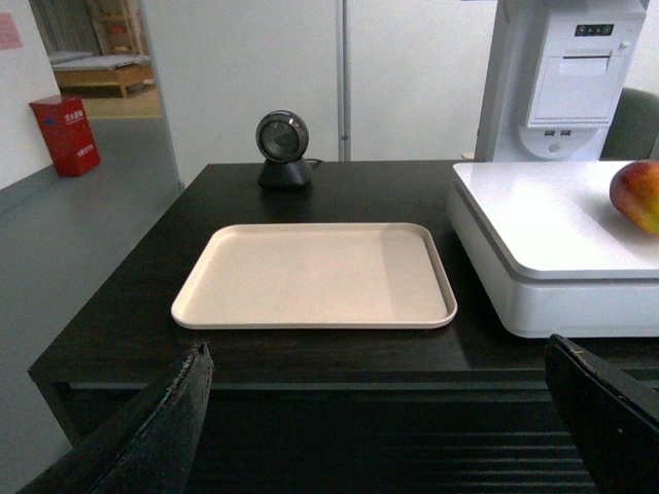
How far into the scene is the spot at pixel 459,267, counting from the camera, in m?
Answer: The spot at pixel 459,267 sits about 0.505m away.
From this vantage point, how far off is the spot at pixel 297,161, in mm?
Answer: Roughly 740mm.
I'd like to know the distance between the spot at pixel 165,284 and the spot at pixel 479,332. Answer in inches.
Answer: They're about 14.2in apart.
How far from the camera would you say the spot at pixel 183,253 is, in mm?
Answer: The depth is 556mm.
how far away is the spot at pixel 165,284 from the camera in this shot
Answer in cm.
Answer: Roughly 49.3cm.
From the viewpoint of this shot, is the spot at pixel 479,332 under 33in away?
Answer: Yep.
